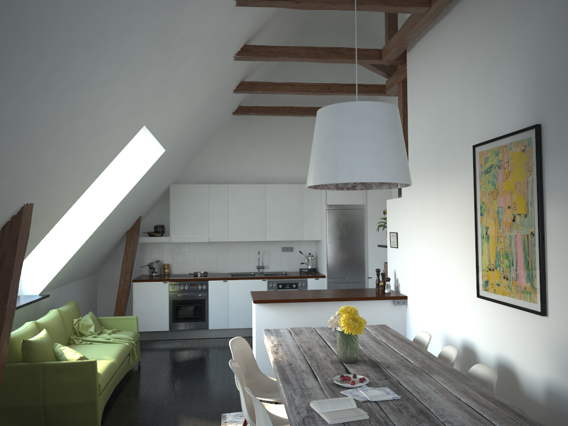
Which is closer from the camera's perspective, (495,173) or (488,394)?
(488,394)

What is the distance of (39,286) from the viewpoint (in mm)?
5518

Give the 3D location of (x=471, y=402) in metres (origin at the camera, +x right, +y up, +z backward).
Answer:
(0.96, -0.97, -2.51)

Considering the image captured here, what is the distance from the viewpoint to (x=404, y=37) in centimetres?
472

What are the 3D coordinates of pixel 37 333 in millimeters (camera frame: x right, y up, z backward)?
(-2268, -1107, -4536)

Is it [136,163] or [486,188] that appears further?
[136,163]

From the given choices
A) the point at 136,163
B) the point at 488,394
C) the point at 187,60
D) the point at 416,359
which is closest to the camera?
the point at 488,394

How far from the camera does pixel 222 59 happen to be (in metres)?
4.92

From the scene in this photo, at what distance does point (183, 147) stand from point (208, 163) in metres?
1.74

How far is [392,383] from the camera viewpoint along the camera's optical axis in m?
2.83

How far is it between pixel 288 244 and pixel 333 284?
1158 millimetres

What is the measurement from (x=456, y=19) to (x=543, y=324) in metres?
2.60

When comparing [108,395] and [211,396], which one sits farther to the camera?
[211,396]

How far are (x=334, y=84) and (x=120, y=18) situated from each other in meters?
4.45

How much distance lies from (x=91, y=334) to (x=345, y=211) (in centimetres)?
403

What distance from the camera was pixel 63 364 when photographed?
158 inches

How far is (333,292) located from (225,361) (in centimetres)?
166

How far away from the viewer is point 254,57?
523 centimetres

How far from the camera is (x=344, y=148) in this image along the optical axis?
3001 millimetres

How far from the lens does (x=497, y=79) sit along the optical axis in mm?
3535

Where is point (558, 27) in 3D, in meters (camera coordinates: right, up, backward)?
(1.61, 1.09, -2.88)

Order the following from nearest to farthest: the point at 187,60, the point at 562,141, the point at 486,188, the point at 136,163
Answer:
1. the point at 562,141
2. the point at 486,188
3. the point at 187,60
4. the point at 136,163

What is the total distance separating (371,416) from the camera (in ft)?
7.69
